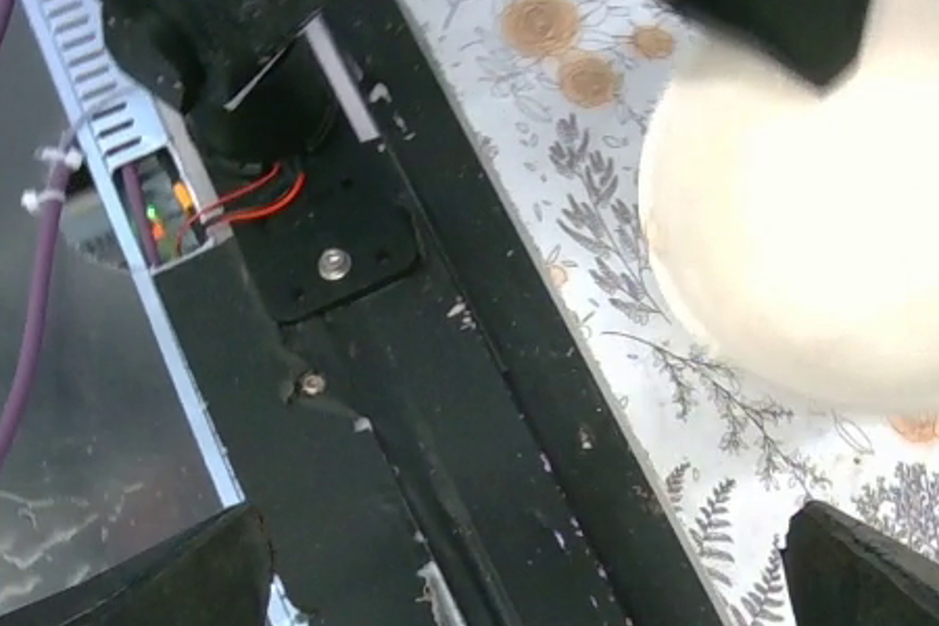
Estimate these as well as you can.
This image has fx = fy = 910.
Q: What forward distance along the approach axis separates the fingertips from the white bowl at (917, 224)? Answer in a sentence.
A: The remaining forward travel before the fingers are even with the white bowl is 11.9 cm.
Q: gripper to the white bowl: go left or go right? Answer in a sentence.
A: The lateral correction needed for the white bowl is to the right.
